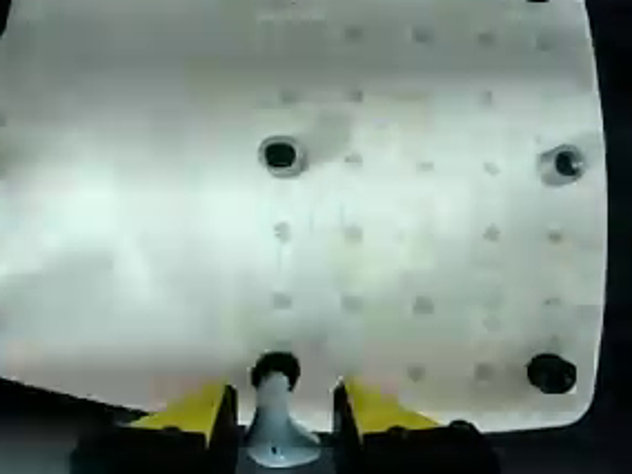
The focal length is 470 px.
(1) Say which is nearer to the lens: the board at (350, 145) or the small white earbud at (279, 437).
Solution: the small white earbud
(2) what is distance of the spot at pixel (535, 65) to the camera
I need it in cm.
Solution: 12.9cm
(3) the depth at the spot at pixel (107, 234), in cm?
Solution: 13.8cm
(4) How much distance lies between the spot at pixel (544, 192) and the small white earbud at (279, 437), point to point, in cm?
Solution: 10.0cm
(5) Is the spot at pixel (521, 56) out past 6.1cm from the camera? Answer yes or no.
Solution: yes
